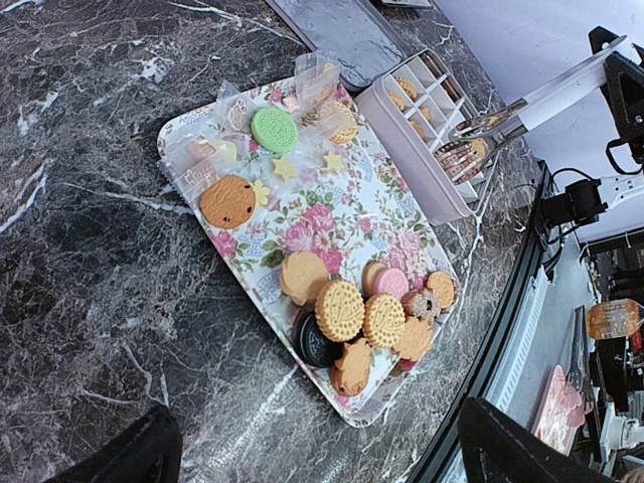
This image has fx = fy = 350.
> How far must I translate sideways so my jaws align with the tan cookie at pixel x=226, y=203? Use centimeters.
Left: 6.7 centimeters.
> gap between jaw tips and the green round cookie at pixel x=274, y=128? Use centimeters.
24.9 centimeters.
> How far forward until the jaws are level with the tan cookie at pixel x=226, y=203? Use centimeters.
17.4 centimeters.
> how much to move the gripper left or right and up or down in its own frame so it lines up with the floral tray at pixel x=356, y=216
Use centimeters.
Right: 3.7 centimeters and down: 2.2 centimeters.
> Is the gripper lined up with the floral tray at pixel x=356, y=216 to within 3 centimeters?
No.
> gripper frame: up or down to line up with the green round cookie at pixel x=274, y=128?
Up.
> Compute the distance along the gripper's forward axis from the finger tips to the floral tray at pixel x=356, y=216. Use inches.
9.6 inches.
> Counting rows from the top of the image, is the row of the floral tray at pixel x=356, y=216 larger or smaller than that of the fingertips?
Smaller.
